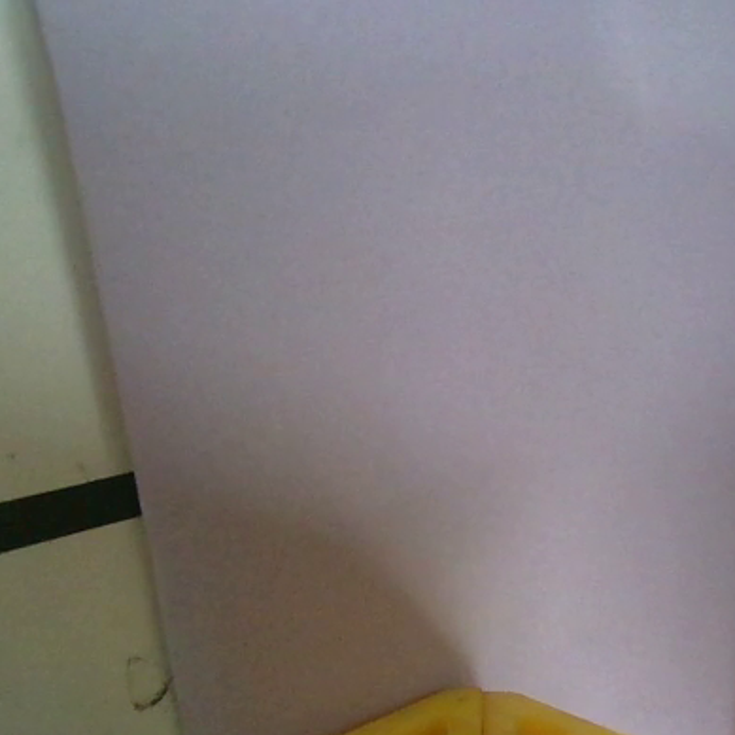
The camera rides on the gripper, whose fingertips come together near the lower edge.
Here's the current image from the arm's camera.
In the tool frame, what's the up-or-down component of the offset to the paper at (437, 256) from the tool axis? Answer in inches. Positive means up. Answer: 2.2
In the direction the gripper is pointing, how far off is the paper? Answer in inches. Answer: 0.4
